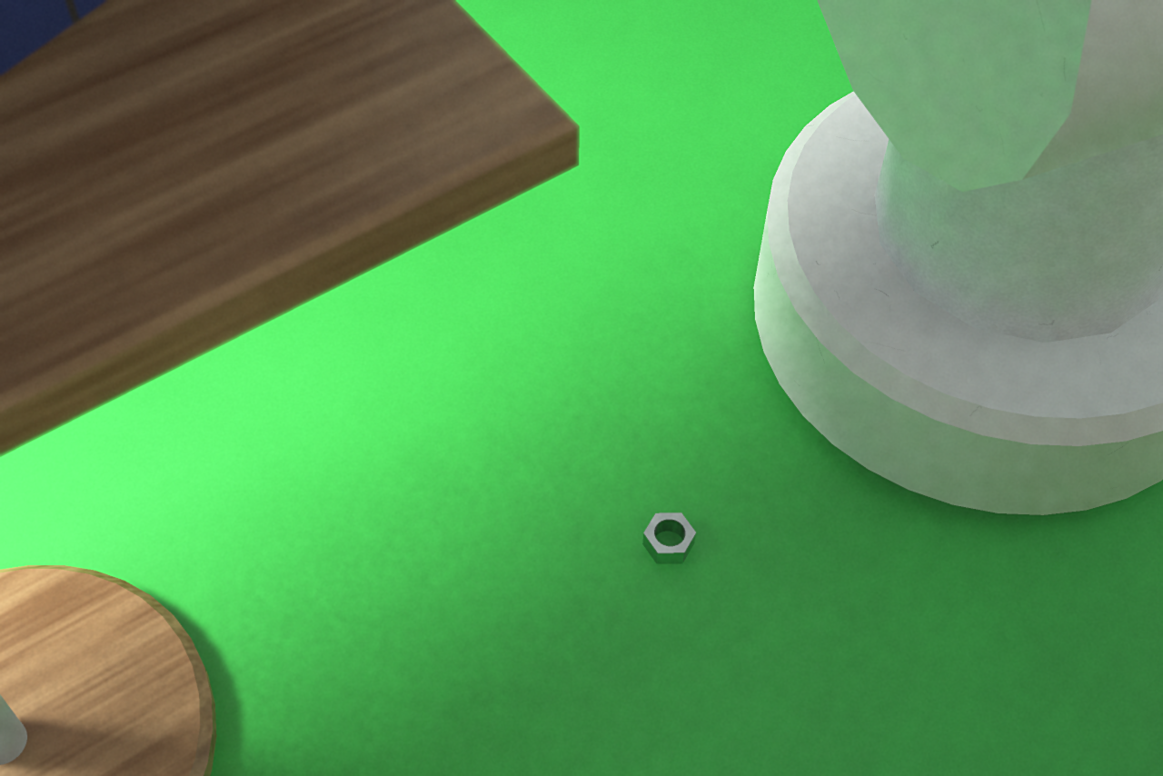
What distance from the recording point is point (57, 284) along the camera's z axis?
144 mm

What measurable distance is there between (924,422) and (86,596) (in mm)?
173

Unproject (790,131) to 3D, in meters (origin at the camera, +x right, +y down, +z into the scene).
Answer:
(0.055, -0.068, 0.389)

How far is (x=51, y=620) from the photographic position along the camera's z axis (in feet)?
0.966

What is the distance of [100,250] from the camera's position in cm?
14.7

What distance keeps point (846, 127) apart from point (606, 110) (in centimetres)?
7.6

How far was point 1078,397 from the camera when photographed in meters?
0.297

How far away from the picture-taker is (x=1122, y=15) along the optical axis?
21.1 centimetres

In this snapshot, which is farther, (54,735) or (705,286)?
(705,286)

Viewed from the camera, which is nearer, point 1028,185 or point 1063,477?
point 1028,185

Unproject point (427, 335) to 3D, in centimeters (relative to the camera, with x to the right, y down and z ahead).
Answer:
(-3.6, -1.2, 34.8)

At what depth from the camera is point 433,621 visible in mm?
304

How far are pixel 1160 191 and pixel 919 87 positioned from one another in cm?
5.2

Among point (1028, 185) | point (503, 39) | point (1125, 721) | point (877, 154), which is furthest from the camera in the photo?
point (503, 39)

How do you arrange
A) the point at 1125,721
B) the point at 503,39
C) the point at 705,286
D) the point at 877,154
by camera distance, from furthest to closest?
the point at 503,39 > the point at 705,286 > the point at 877,154 > the point at 1125,721

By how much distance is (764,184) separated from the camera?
1.239 ft

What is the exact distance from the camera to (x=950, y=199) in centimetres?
28.8

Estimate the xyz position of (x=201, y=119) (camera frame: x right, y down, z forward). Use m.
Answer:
(-0.041, -0.029, 0.157)

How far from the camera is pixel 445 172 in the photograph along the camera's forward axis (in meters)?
0.153

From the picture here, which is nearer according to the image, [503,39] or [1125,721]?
[1125,721]

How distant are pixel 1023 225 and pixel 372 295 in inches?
6.05

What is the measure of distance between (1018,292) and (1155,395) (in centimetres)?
3.5

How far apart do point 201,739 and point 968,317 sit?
17.5cm
